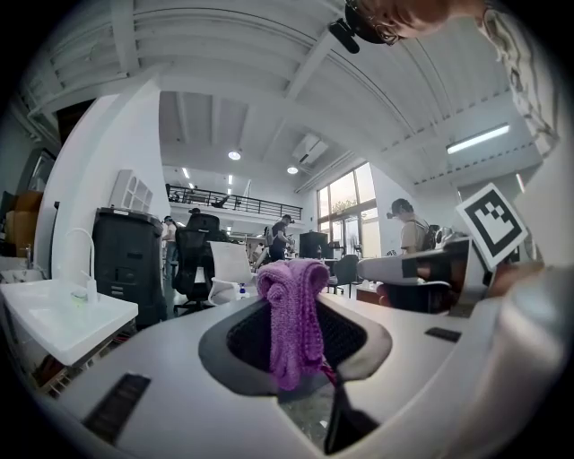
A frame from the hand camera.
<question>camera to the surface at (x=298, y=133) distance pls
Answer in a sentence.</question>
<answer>It's about 477 centimetres away.</answer>
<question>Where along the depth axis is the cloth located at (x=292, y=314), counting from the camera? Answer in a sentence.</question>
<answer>Its depth is about 7 centimetres.</answer>
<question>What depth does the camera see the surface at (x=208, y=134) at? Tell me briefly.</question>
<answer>Approximately 446 centimetres.</answer>
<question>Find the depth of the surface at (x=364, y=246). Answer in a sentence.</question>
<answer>The depth is 445 centimetres.</answer>
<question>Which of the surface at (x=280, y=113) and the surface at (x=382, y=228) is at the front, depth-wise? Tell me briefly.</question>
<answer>Should be the surface at (x=280, y=113).</answer>
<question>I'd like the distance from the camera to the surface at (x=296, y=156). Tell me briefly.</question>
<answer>Depth: 548 centimetres.</answer>
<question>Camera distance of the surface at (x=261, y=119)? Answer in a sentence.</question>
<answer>It's about 419 centimetres away.</answer>
